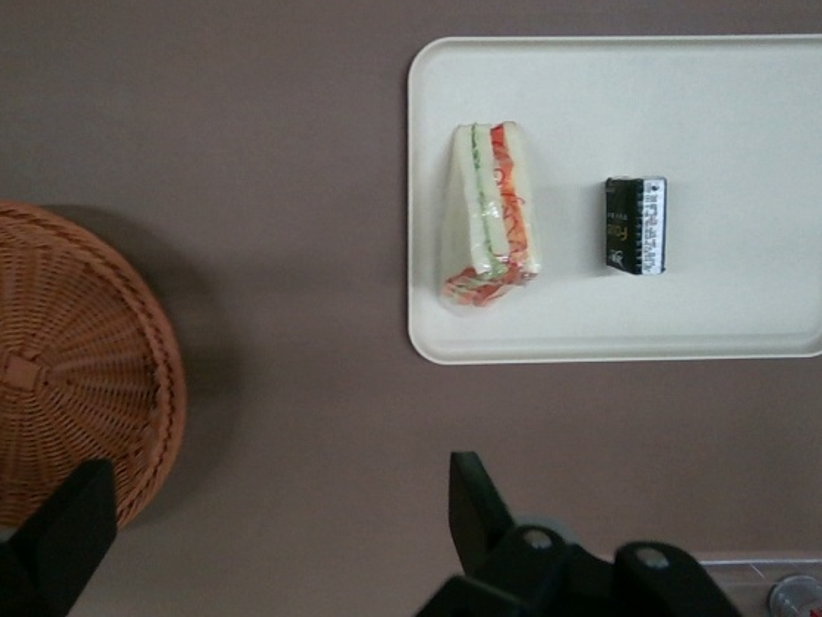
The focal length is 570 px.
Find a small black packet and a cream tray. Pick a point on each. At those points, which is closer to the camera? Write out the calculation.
Small black packet: at (636, 223), depth ≈ 42.9 cm
Cream tray: at (728, 294), depth ≈ 49.2 cm
Comparison: 42.9 < 49.2
Answer: small black packet
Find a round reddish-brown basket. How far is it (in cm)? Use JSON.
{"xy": [3, 350], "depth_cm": 47.8}
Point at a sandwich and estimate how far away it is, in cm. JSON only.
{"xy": [490, 217], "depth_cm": 39.8}
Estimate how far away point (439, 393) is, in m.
0.504
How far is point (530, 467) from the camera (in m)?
0.516
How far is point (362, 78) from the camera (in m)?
0.460
